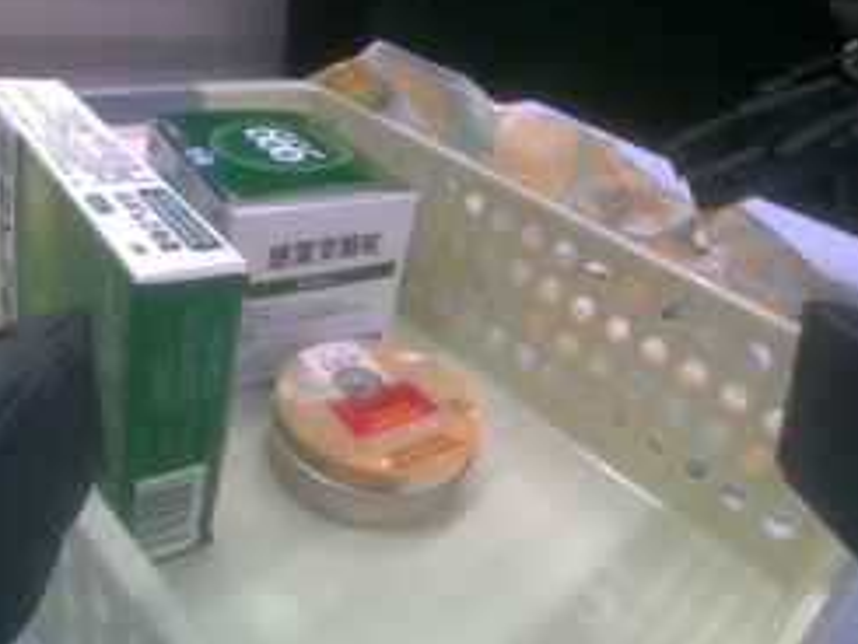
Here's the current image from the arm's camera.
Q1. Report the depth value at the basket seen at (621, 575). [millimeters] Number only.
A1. 243

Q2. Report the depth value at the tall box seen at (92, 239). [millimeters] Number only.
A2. 182

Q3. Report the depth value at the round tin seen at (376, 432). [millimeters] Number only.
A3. 244

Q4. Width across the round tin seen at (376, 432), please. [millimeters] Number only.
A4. 66

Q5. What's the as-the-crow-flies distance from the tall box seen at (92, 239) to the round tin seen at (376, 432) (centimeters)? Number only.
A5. 10.9

